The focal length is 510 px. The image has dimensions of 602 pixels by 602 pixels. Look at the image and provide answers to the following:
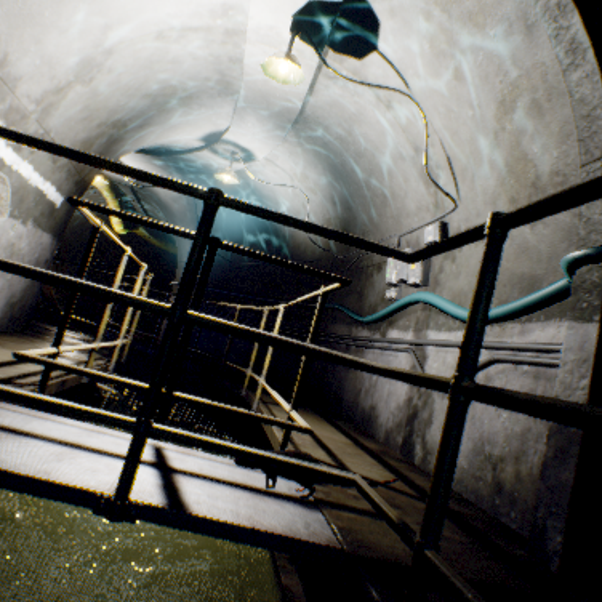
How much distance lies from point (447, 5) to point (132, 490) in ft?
13.1

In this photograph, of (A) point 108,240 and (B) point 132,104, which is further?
(A) point 108,240

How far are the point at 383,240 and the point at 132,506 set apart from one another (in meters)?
5.57

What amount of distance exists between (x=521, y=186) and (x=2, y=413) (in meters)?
3.82

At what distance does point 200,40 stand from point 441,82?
2727 millimetres

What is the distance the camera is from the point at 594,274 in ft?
9.18

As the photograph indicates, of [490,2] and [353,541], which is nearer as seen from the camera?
[353,541]

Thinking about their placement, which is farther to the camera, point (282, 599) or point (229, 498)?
point (282, 599)

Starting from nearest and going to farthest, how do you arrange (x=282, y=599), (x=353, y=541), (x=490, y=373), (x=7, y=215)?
(x=353, y=541) < (x=282, y=599) < (x=490, y=373) < (x=7, y=215)

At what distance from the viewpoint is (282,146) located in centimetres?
817

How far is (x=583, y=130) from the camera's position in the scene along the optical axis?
117 inches

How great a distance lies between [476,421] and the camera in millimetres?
4048

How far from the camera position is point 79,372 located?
301 cm

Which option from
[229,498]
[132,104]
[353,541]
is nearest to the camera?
[353,541]

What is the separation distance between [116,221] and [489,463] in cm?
1379

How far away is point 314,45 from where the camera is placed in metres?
4.85

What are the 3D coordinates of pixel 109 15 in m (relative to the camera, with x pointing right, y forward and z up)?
(-1.78, 4.61, 2.66)

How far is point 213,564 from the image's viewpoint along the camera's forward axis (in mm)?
3972

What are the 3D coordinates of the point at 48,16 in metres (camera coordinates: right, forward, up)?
(-2.11, 4.15, 2.39)

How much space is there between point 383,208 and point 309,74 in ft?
6.83

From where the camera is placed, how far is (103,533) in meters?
3.95

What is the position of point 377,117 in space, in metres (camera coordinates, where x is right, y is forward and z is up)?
(0.88, 5.81, 2.12)

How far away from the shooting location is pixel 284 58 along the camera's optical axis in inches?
182
